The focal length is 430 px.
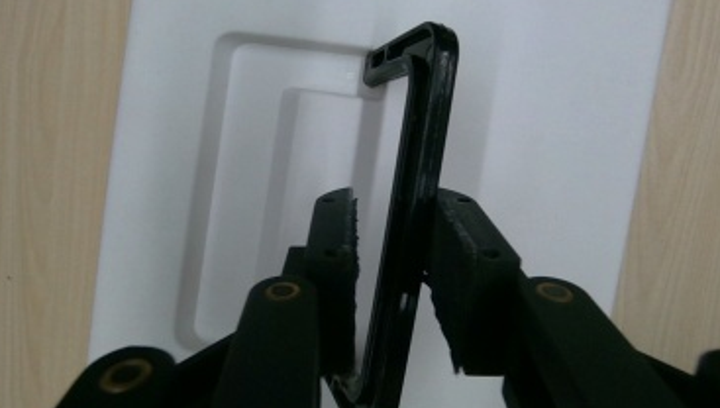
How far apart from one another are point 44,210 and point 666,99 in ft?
1.414

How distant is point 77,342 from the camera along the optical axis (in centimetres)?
31.3

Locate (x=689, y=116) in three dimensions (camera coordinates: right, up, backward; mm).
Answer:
(202, 54, -260)

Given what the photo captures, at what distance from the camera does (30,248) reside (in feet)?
1.027

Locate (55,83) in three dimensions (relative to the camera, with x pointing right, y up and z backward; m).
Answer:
(-0.221, 0.088, -0.303)

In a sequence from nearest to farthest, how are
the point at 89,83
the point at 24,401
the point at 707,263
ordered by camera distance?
the point at 707,263, the point at 89,83, the point at 24,401

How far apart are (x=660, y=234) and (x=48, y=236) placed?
1.380 ft

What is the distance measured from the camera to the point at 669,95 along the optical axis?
0.261 m

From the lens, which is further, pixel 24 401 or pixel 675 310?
pixel 24 401

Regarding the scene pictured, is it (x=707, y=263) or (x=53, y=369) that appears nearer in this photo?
(x=707, y=263)

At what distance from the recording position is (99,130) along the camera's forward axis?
0.989ft

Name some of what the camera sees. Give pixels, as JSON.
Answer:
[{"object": "lid", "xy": [550, 106]}]

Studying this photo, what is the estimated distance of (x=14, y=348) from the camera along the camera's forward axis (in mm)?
319

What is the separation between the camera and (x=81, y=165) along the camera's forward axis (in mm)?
305

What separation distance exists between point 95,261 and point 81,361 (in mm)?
76

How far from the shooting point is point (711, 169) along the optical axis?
261 millimetres

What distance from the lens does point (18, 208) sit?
0.312 meters

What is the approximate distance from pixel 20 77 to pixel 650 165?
43.8cm
